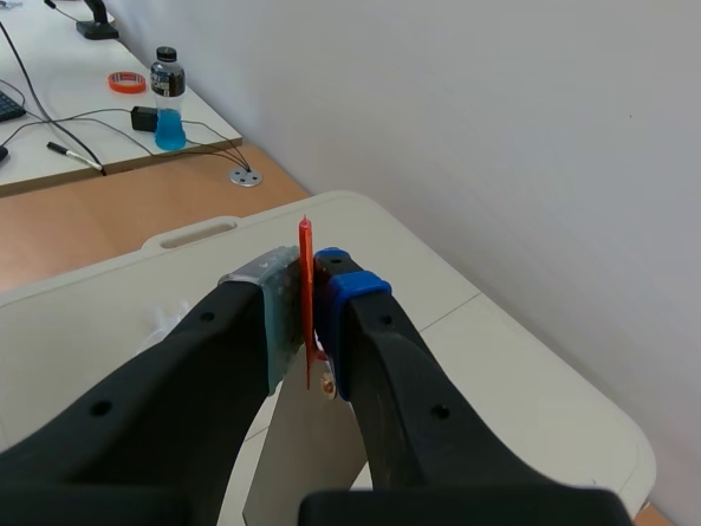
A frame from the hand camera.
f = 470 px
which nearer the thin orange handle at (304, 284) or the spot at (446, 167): the thin orange handle at (304, 284)
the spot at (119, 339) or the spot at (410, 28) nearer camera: the spot at (119, 339)
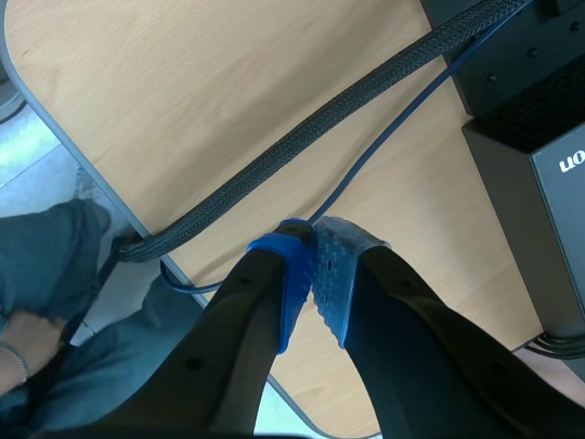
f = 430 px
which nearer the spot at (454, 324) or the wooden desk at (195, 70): the spot at (454, 324)
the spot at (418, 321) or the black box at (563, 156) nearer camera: the spot at (418, 321)
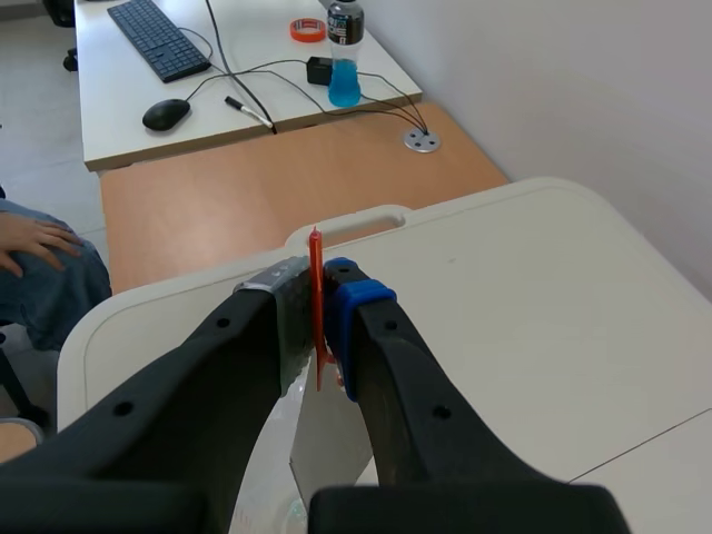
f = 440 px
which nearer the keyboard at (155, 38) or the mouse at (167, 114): the mouse
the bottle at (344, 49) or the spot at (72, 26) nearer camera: the bottle at (344, 49)
